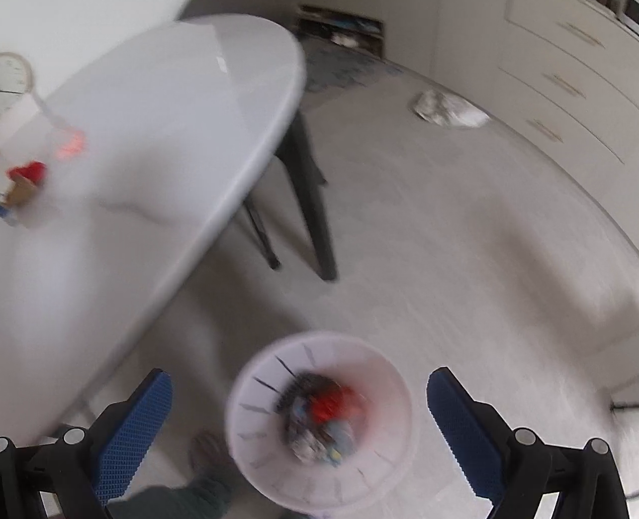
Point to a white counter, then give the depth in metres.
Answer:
(159,155), 0.298 metres

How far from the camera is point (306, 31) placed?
209.2 centimetres

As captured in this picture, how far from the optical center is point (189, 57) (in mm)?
459

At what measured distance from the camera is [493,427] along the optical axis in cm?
6.8

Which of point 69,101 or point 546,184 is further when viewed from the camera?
point 546,184

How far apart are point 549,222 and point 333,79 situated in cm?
143.6

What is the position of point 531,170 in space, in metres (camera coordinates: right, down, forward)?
(1.056, -0.464, 1.237)

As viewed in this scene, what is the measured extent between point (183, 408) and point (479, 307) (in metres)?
1.028

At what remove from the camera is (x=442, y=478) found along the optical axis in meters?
0.691

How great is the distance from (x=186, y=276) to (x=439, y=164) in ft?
4.242

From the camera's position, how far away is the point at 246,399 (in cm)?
39.4

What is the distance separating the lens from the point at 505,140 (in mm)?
1346

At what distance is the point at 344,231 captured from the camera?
1.118 metres

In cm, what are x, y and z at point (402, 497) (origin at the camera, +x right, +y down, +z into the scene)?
(25.4, 67.2, 67.4)

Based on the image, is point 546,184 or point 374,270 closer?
point 374,270

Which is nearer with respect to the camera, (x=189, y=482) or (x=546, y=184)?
(x=189, y=482)

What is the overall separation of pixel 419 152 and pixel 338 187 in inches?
17.09

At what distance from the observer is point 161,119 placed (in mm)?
340
